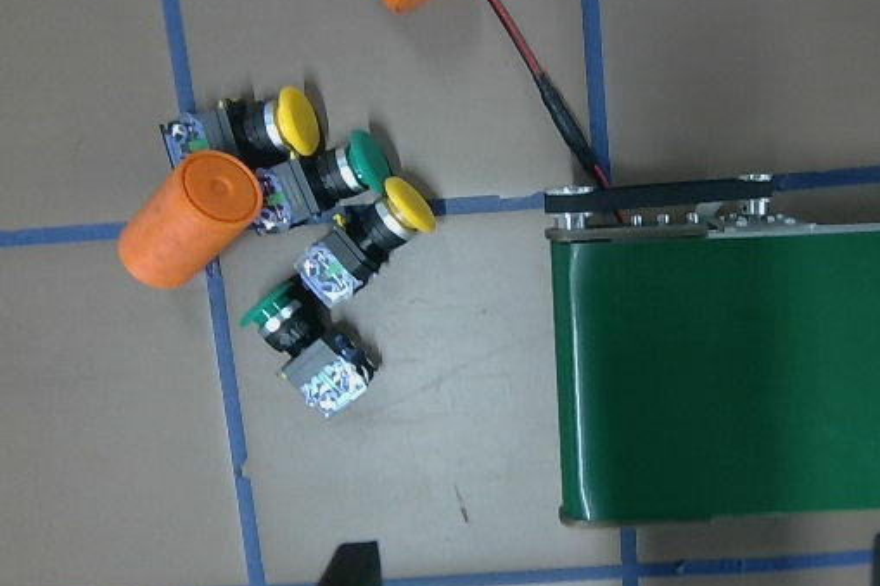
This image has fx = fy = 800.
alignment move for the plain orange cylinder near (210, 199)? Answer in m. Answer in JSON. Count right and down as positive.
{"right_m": -0.196, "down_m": -0.063}
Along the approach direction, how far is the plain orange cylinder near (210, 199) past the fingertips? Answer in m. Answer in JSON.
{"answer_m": 0.266}
